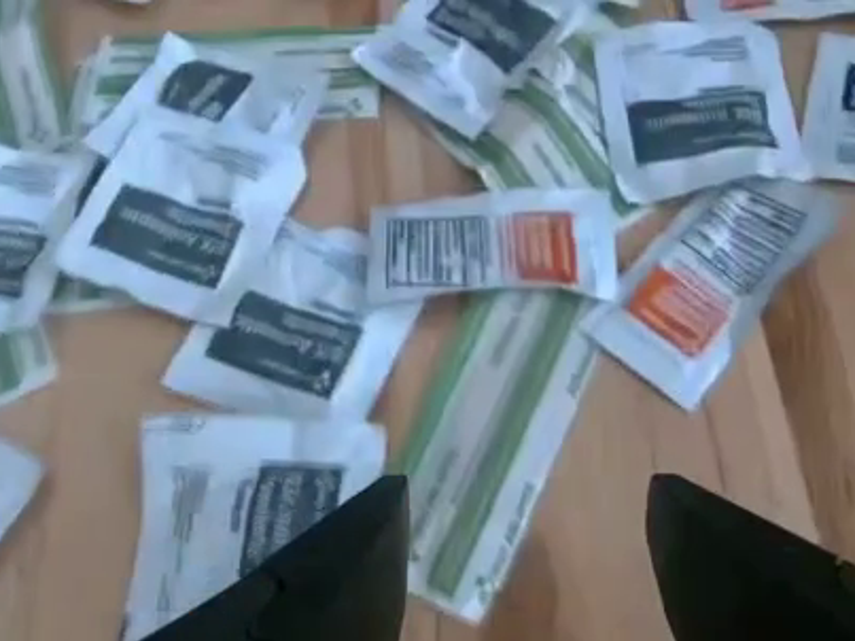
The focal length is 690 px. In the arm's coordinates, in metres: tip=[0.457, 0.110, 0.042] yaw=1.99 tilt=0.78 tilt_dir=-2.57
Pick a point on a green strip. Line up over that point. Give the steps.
Green strip: at (505, 438)
Going straight down, the gripper lands at: (548, 545)
Error right in the picture ≈ -0.009 m
Error up in the picture ≈ 0.024 m
Picture right, in the arm's axes = (cos(yaw), sin(yaw)) = (cos(1.99), sin(1.99)) = (-0.407, 0.913)
Picture up, in the arm's axes = (-sin(yaw), cos(yaw)) = (-0.913, -0.407)
Move = error right · picture right + error up · picture up = -0.009 · (-0.407, 0.913) + 0.024 · (-0.913, -0.407) = (-0.018, -0.018) m
Target = tip + move = (0.457, 0.110) + (-0.018, -0.018) = (0.439, 0.092) m
Distance to move = √((-0.018)² + (-0.018)²) = 0.025 m
Lined up before moving (within 0.02 m)? 0.025 ≥ 0.02, so no
